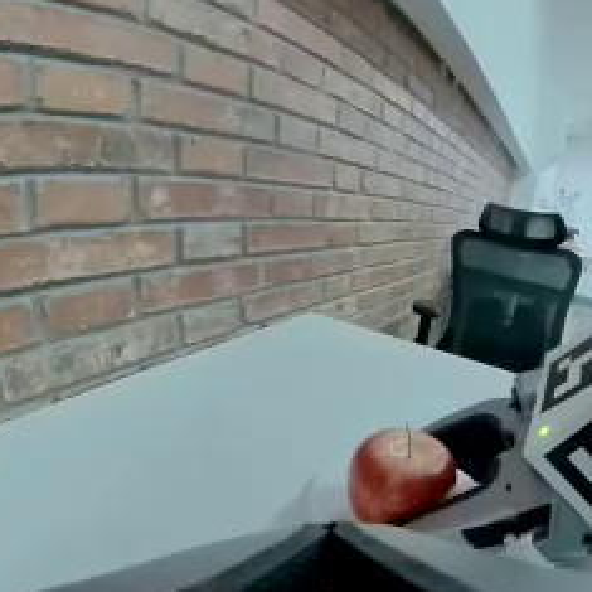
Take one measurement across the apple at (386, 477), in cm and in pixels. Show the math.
True size ≈ 7.3 cm
Opposite edges: (348, 477), (457, 477)
Apparent size = 457 − 348 = 109 px
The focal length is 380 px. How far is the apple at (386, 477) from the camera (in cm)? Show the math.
Distance = focal length × true size ÷ apparent size = 380 × 7.3 ÷ 109 = 25.4 cm
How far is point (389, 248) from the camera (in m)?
1.036
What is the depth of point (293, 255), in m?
0.683
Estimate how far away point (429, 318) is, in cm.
112.6
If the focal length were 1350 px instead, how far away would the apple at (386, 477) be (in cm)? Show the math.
Distance = focal length × true size ÷ apparent size = 1350 × 7.3 ÷ 109 = 90.4 cm
